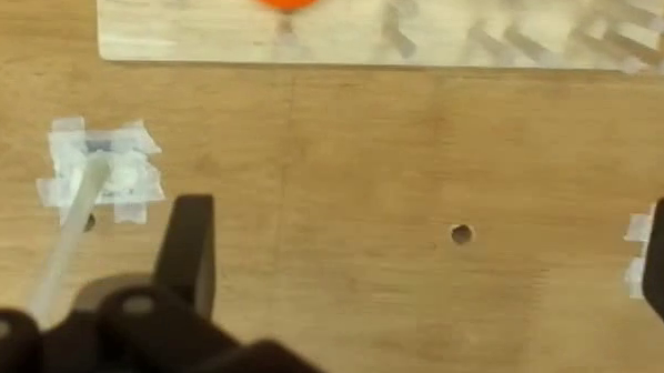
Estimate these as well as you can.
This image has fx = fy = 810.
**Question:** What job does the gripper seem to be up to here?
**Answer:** It may be working with the pegged board and the orange object near it, though the exact task isn't clear.

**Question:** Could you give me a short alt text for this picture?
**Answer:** A dark robotic gripper hovers over a wooden surface with patches of white tape and a pegged board at the top.

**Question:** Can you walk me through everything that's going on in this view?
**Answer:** The camera looks down on a wooden surface with a few holes and patches of whitish tape. Dark gripper parts show at the lower left and right edge, and a pale stick-like object rises at the left. Along the top is a pale board with several pegs, plus part of a bright orange object.

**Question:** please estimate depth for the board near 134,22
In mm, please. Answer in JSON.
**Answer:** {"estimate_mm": 288}

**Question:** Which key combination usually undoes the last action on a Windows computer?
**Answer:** Ctrl+Z

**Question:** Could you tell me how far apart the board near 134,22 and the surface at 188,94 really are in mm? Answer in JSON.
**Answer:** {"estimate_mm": 38}

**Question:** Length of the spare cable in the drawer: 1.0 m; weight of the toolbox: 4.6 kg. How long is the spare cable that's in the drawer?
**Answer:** 1.0 m

